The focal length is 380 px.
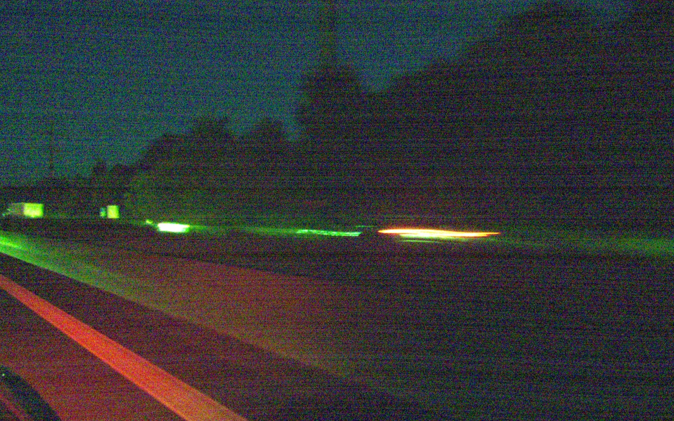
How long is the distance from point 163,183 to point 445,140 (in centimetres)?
4560

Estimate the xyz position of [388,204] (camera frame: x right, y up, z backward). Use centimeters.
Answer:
(405, 50, -3050)

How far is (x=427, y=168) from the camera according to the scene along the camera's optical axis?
2925 centimetres

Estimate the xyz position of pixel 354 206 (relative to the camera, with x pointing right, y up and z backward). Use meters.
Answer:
(1.47, 0.32, -32.70)

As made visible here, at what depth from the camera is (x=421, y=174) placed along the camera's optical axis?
2861cm

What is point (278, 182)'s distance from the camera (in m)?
43.0

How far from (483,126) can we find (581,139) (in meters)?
7.04

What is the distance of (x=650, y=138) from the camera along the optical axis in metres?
19.5

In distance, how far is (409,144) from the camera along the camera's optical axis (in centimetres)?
3192

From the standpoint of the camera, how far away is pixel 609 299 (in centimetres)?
243

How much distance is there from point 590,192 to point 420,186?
1095 centimetres

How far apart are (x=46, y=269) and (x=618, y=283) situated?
12033 mm

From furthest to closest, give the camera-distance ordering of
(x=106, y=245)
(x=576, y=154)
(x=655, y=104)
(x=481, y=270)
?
(x=576, y=154) > (x=655, y=104) > (x=106, y=245) > (x=481, y=270)

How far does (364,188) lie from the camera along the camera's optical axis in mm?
33243

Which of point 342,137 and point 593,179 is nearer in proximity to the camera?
point 593,179

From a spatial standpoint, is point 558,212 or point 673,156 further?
point 558,212

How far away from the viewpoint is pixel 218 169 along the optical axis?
51743 mm

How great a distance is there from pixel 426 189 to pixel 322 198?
447 inches

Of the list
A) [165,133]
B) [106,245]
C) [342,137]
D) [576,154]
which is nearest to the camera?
[106,245]

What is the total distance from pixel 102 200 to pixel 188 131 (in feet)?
83.9

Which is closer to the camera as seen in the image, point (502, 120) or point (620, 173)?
point (620, 173)

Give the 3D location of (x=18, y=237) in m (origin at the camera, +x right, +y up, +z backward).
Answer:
(-11.07, -0.93, -13.11)

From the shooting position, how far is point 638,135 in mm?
18948
